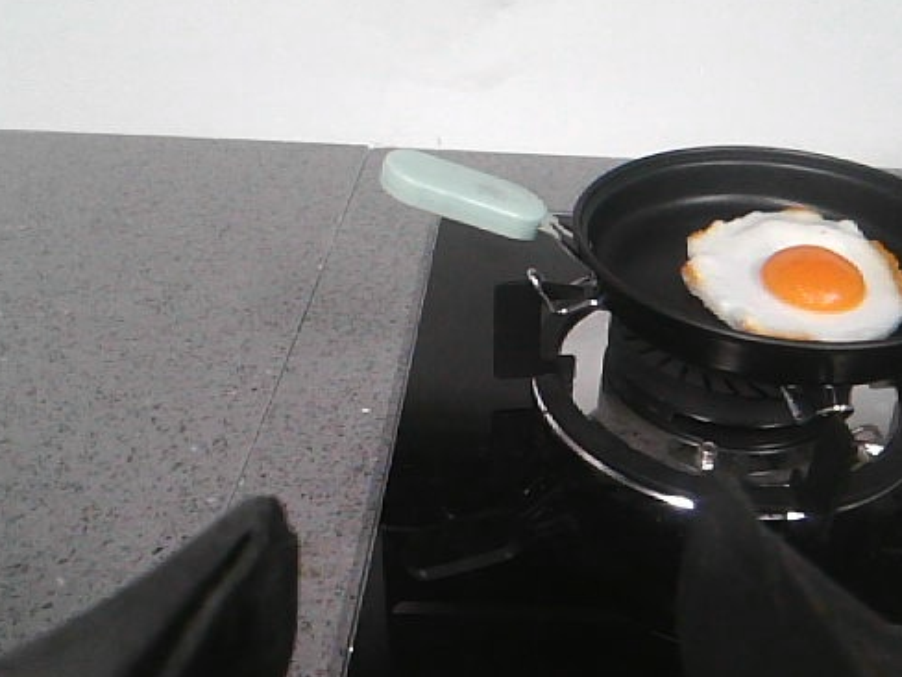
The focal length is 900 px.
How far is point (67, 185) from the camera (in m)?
0.579
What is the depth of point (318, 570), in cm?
33.3
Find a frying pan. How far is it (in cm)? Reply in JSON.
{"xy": [638, 213], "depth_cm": 42.3}
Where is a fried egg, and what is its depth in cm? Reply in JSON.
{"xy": [801, 274], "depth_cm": 35.8}
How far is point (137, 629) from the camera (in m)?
0.080
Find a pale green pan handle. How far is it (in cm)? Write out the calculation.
Pixel: (437, 185)
Edges: (383, 168), (543, 221)
Span in pixels = sqrt((543 - 383)^2 + (221 - 168)^2) = 169 px
Real span ≈ 6.4 cm
Distance from the camera = focal length * real span / span in pixels = 900 * 6.4 / 169 = 34.1 cm
